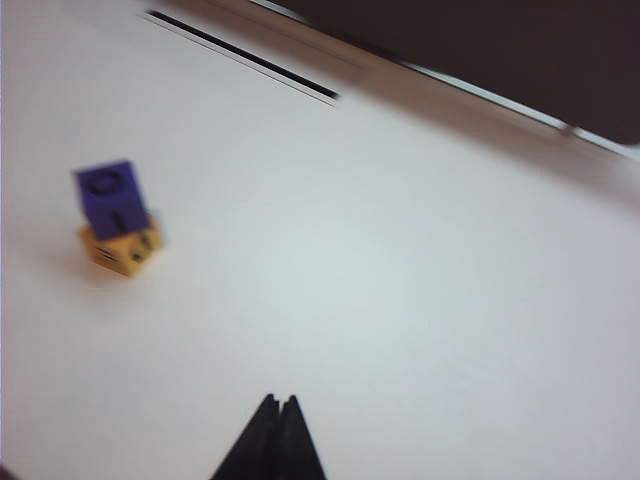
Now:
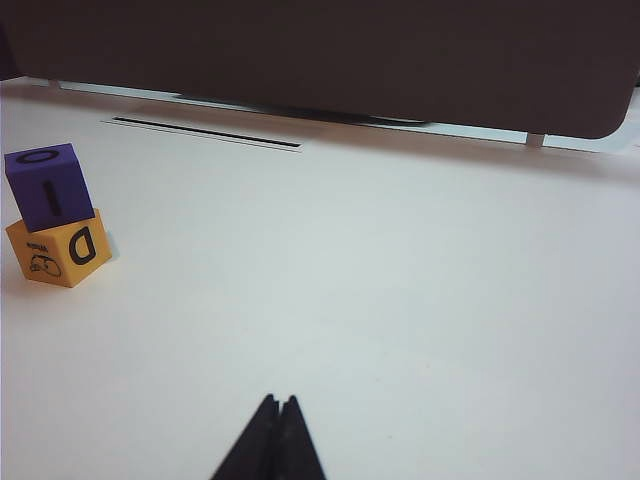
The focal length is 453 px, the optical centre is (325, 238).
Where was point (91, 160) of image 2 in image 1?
[132, 89]
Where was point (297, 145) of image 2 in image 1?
[336, 96]
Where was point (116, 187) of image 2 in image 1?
[160, 141]
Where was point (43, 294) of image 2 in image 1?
[112, 283]
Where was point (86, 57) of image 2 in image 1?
out of view
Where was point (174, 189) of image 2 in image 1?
[213, 152]
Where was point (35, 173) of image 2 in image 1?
[104, 206]
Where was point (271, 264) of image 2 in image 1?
[294, 275]
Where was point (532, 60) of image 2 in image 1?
[593, 61]
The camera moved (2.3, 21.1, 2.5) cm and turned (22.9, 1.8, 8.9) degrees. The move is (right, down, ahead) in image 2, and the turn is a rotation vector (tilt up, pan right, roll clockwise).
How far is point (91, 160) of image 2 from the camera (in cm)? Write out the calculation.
Same point in image 1: (132, 89)
Lens distortion: small
Corrected for the turn = (132, 89) rotated by (-22.9, -1.8, -8.9) degrees = (116, 306)
Parallax in y = 306 - 160 = 146 px
Pixels from centre = 306 - 238 = 68 px
Depth = (focal length · move down - pixels from centre · move ahead) / parallax = (453 · 21.1 - 68 · 2.5) / 146 = (9558.3 - 170) / 146 = 9388.3 / 146 = 64.3 cm
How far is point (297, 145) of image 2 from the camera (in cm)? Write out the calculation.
Same point in image 1: (336, 96)
Lens distortion: small
Corrected for the turn = (336, 96) rotated by (-22.9, -1.8, -8.9) degrees = (314, 282)
Parallax in y = 282 - 145 = 137 px
Pixels from centre = 282 - 238 = 44 px
Depth = (focal length · move down - pixels from centre · move ahead) / parallax = (453 · 21.1 - 44 · 2.5) / 137 = (9558.3 - 110) / 137 = 9448.3 / 137 = 69.0 cm
